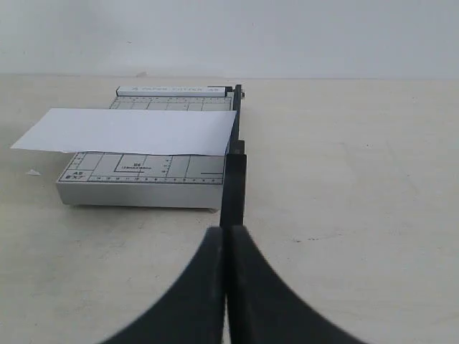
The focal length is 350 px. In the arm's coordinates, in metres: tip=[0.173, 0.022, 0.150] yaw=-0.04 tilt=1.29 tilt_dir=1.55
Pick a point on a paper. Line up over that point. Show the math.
Paper: pixel (129, 132)
Going straight down, the gripper lands: below the image
Gap right in the image ≈ -0.126 m
Gap up in the image ≈ 0.300 m
Image right, in the arm's axes = (cos(yaw), sin(yaw)) = (cos(-0.04), sin(-0.04)) = (0.999, -0.040)
Image up, in the arm's axes = (-sin(yaw), cos(yaw)) = (0.040, 0.999)
Move = gap right * image right + gap up * image up = -0.126 * (0.999, -0.040) + 0.300 * (0.040, 0.999) = (-0.114, 0.305) m
Goal = tip + move = (0.173, 0.022) + (-0.114, 0.305) = (0.059, 0.327) m
Length of the move = sqrt((-0.114)^2 + 0.305^2) = 0.326 m
Lined up to begin with (within 0.02 m)? 0.326 >= 0.02, so no
